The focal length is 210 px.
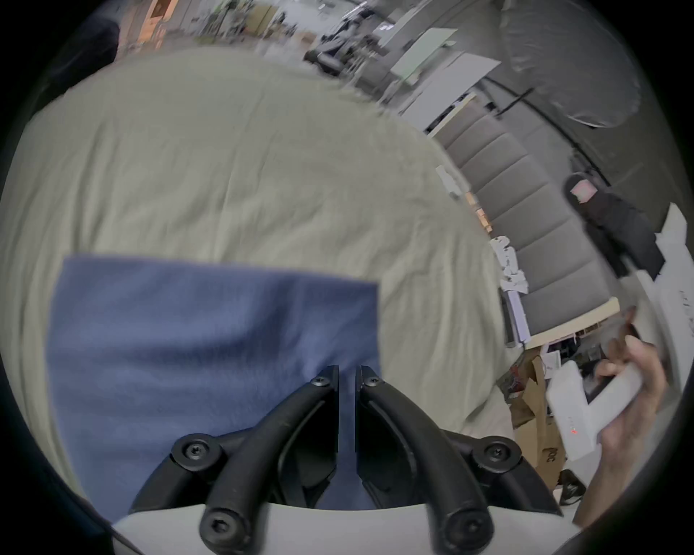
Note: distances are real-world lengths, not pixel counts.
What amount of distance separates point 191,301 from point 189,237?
56 millimetres

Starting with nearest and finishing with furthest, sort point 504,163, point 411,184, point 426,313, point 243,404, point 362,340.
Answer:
point 243,404 < point 362,340 < point 426,313 < point 411,184 < point 504,163

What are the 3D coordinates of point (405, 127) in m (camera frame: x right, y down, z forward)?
(0.237, -0.620, 0.678)

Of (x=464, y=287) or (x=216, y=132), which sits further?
(x=464, y=287)

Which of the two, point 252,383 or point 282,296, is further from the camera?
point 282,296

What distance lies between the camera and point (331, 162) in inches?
10.56

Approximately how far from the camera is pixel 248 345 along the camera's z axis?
121 mm

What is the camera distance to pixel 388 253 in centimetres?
25.2

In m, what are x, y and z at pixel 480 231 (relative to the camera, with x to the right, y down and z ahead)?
(0.441, -0.157, 0.580)

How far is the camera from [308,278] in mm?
163

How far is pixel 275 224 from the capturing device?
6.97 inches

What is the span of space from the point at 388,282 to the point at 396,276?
0.02m

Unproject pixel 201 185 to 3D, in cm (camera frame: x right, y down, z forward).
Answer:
(-13.4, -8.6, 14.7)

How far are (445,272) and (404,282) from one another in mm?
119

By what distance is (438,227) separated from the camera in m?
0.38

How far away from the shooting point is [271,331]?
13.3 centimetres

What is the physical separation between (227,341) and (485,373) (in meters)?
0.38

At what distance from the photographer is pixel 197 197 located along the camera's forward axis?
0.14 metres

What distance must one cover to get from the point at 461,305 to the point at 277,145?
36.5cm

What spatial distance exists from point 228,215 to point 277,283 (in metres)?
0.08

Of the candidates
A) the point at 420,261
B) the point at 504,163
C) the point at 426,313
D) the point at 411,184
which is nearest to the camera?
the point at 426,313

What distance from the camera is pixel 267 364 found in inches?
4.89

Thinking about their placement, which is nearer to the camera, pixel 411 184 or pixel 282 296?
pixel 282 296
